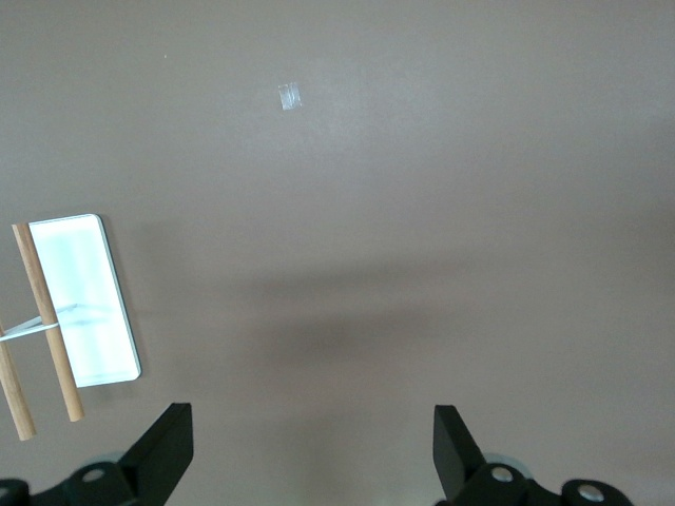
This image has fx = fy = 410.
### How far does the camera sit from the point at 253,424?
The depth is 0.605 m.

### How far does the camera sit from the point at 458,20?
The depth is 0.496 m.

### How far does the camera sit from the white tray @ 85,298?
The depth is 0.566 m.

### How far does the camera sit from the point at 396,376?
The depth is 0.587 m.

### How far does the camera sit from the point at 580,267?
The depth is 0.553 m.

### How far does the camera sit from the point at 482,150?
The depth is 0.525 m.

